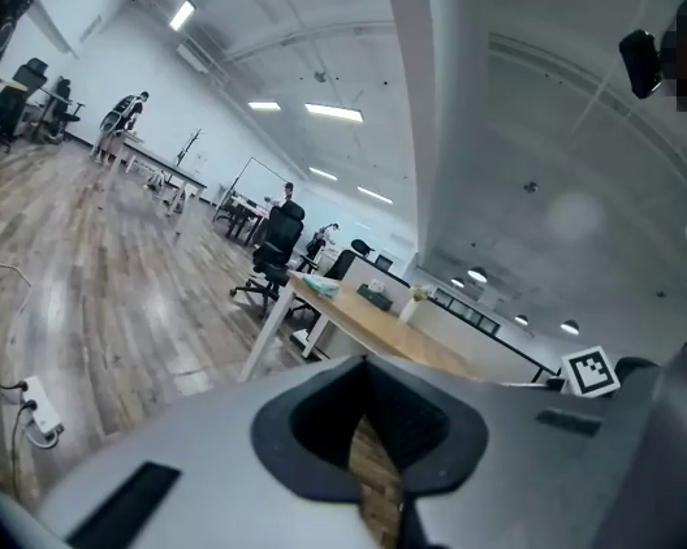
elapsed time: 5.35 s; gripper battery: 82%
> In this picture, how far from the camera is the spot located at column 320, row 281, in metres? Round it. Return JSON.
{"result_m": 0.9}
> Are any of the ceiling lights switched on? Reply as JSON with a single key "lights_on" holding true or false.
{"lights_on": true}
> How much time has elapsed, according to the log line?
5.35 s
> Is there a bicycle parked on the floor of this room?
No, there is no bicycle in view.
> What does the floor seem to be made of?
The floor seems to be made of wood or wood-look planks.
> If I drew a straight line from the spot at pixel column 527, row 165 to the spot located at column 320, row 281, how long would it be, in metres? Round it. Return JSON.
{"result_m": 3.4}
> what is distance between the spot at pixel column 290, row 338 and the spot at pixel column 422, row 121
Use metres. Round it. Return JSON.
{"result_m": 2.1}
